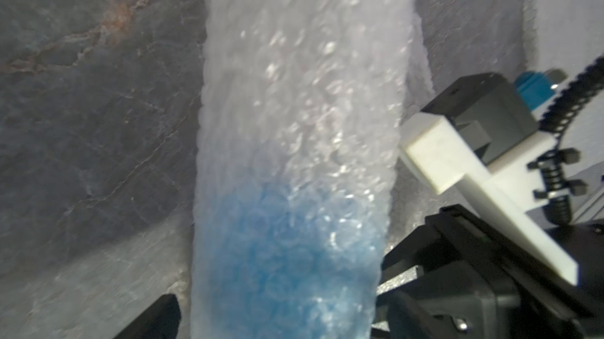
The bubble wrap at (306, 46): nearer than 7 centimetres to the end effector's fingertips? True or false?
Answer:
false
